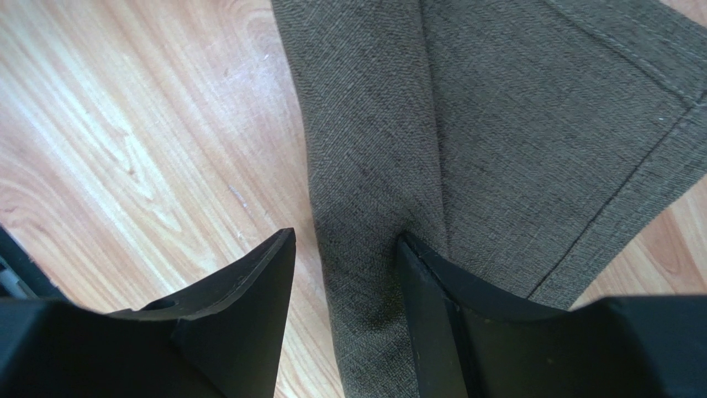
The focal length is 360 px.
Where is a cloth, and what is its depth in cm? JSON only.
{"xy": [504, 114], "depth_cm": 14.2}
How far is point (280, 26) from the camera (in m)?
0.128
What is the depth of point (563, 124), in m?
0.141
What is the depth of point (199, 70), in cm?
15.0
